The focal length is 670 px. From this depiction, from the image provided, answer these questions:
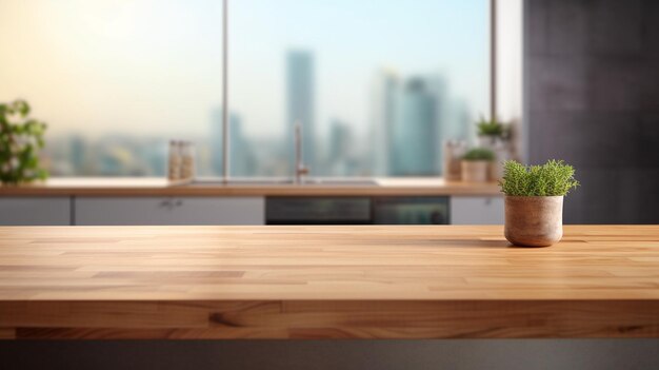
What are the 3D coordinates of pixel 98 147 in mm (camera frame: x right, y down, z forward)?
(-1414, -232, 4121)

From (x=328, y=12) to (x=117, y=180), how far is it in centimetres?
162

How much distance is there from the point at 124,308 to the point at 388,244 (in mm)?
684

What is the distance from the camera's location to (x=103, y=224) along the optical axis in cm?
331

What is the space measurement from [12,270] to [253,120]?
3.01m

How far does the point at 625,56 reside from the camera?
141 inches

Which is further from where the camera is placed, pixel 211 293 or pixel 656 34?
pixel 656 34

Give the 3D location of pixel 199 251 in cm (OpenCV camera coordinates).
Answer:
(-27, 14, 138)

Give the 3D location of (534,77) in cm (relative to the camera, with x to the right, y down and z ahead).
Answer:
(109, -57, 359)

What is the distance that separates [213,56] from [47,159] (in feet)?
3.93

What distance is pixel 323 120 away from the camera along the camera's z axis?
4133 mm

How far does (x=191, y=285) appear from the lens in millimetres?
1037

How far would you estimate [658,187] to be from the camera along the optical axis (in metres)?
3.59

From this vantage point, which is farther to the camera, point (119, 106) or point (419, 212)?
point (119, 106)

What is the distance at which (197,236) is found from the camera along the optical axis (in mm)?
1620

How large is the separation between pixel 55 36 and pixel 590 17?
3088mm

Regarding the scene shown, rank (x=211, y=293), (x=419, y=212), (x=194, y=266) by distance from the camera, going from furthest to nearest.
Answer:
(x=419, y=212) > (x=194, y=266) > (x=211, y=293)

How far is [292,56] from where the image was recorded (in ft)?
13.5

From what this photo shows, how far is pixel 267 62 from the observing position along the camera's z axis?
13.5 ft

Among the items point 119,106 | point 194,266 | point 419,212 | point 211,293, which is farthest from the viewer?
point 119,106

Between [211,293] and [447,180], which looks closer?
[211,293]

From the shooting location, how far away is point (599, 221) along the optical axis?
3.54m

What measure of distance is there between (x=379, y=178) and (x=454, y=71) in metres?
0.81
